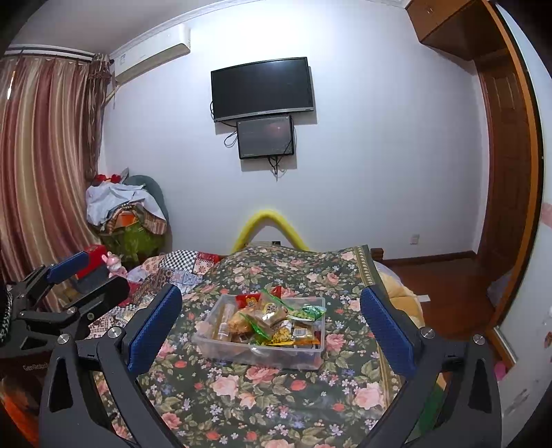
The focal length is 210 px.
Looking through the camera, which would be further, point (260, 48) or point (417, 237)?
point (417, 237)

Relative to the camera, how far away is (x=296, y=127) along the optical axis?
1.40 metres

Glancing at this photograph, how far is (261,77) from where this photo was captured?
123.8cm

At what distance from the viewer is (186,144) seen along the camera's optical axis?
1.55 meters

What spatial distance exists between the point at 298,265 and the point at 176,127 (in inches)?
59.11

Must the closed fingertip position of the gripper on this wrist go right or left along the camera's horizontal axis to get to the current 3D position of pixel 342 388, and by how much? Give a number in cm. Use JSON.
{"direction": "right", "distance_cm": 12.8}

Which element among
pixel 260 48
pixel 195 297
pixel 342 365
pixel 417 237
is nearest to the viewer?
pixel 342 365

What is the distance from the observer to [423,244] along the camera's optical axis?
60.46 inches

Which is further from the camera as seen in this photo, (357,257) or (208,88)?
(208,88)

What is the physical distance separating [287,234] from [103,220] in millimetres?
1478

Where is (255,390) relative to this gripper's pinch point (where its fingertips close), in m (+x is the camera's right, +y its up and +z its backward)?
(-0.027, -0.258, -0.175)

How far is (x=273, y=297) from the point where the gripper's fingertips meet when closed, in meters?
0.32

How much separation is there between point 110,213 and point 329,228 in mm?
1693

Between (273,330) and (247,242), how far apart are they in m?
1.38

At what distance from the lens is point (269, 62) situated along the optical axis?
119.0 centimetres

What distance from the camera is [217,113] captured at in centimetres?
137.0

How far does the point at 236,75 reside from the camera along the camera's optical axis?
1.25 meters

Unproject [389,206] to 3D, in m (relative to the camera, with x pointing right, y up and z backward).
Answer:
(0.936, 0.176, -1.483)

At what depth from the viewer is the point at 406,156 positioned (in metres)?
1.33

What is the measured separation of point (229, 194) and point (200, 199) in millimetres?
264

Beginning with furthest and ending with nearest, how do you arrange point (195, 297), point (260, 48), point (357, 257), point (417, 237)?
point (417, 237) > point (260, 48) > point (357, 257) > point (195, 297)

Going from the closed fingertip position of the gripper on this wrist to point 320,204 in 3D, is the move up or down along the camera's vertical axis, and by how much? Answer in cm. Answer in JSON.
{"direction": "up", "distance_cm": 21.6}

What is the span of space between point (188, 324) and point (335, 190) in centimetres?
134.6

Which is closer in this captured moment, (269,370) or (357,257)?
(269,370)

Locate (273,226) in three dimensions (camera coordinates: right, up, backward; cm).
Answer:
(2.9, 1.9, -166.8)

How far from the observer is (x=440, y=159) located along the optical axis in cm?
126.7

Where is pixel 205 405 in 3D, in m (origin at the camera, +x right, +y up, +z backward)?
(-0.115, -0.317, -0.270)
